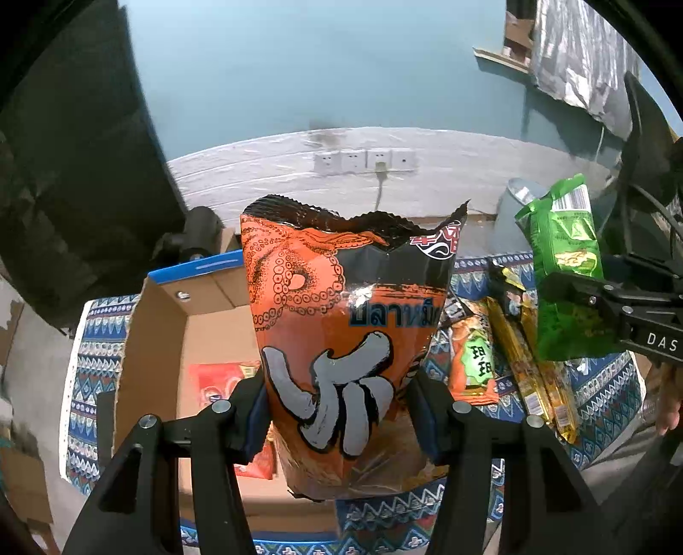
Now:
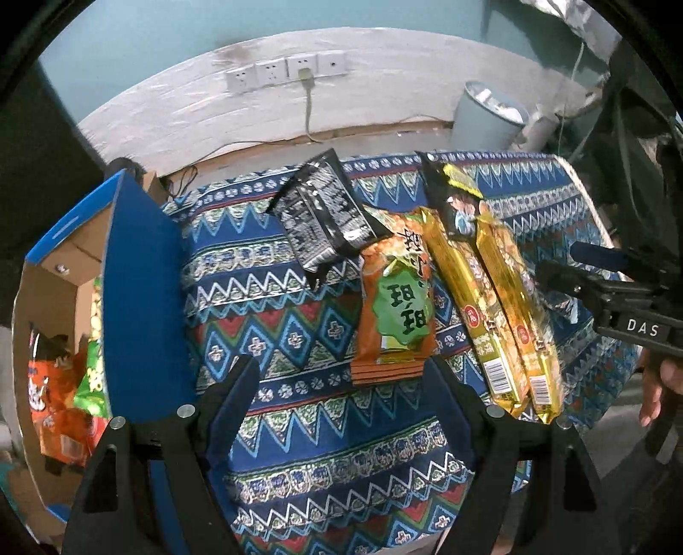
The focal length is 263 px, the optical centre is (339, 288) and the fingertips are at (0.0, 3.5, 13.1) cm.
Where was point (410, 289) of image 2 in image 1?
[482, 349]
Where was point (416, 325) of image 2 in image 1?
[486, 371]
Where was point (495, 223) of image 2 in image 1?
[532, 307]
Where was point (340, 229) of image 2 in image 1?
[445, 309]
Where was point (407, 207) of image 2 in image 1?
[476, 296]
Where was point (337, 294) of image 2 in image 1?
[434, 352]
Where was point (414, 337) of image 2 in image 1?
[484, 378]
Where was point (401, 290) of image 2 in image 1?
[477, 349]
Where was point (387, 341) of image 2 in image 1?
[470, 380]
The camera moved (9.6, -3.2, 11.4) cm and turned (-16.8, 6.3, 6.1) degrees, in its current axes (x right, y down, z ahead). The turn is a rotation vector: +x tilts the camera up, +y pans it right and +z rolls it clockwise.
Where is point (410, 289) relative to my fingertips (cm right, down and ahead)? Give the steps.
Match in image 1: (482, 349)
Lens distortion: too large to triangulate
Estimated depth ~ 21.0 cm
Right of the camera = (x - centre x) * depth / focal length = (410 - 339) * 21.0 / 263 = 5.7 cm
Down from the camera = (y - centre y) * depth / focal length = (289 - 288) * 21.0 / 263 = 0.1 cm
From the fingertips = (right, down, depth) - fingertips = (5.7, 0.1, 21.0) - (0.0, 3.5, 13.1) = (5.7, -3.4, 7.9) cm
Is that point where the fingertips would close? no
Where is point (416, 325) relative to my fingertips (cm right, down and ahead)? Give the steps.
Match in image 1: (486, 371)
Lens distortion: too large to triangulate
Estimated depth ~ 20.2 cm
Right of the camera ~ 6.2 cm
Down from the camera ~ 3.0 cm
From the fingertips = (right, down, depth) - fingertips = (6.2, 3.0, 20.2) - (0.0, 3.5, 13.1) = (6.2, -0.5, 7.1) cm
Is that point where the fingertips would close? no
